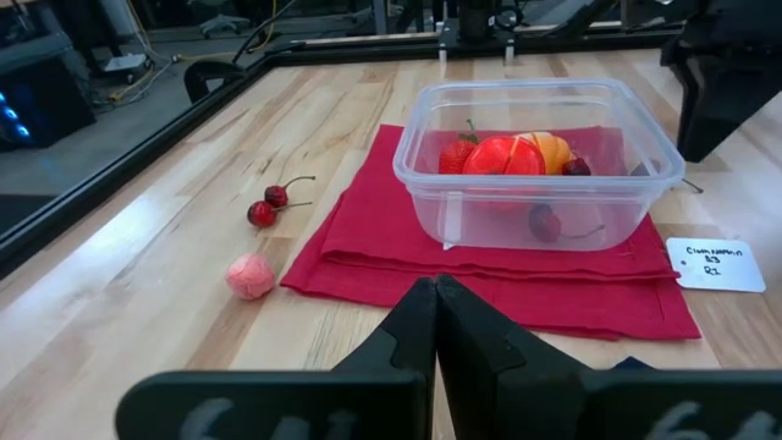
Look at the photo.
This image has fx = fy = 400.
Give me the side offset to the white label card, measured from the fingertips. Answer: Approximately 20.1 cm right.
